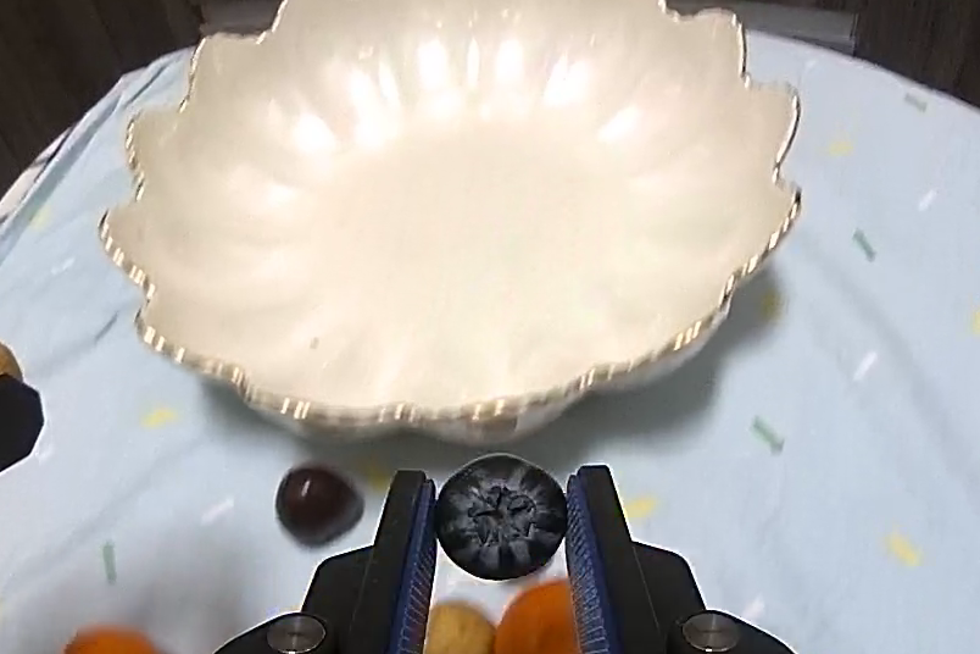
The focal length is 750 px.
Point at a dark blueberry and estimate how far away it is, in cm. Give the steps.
Position in the image: (497, 513)
Edge pixels: (472, 573), (527, 462)
Size in pixels = sqrt((527 - 472)^2 + (573 - 462)^2) = 124 px
True size: about 2.0 cm
Distance = focal length * true size / size in pixels = 750 * 2.0 / 124 = 12.1 cm
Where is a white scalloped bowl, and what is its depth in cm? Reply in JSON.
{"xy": [450, 205], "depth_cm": 34.9}
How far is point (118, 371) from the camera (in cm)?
30.6
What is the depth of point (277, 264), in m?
0.333
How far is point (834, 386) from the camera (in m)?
0.271
